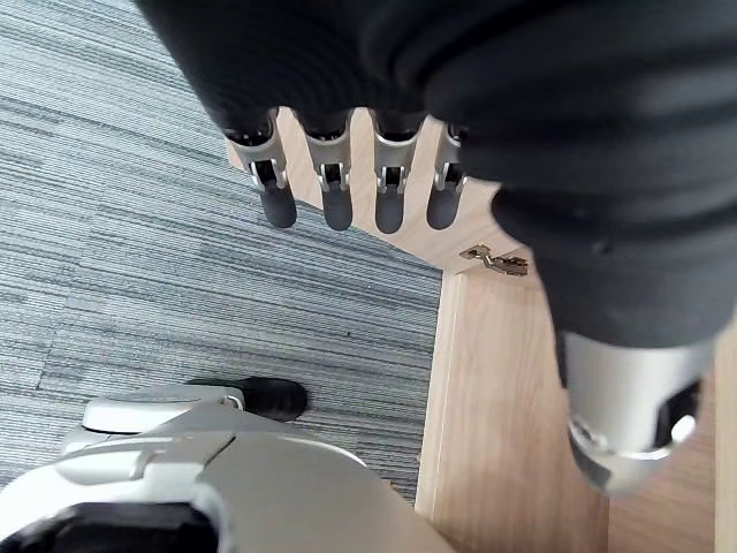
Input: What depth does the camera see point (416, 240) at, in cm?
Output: Roughly 55.9 cm
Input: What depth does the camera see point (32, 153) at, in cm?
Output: Roughly 51.8 cm
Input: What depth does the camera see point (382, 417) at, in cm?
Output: Roughly 61.0 cm
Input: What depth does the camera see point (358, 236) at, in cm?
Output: Roughly 65.2 cm
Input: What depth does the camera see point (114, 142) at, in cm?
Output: Roughly 55.5 cm
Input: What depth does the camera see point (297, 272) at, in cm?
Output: Roughly 60.6 cm
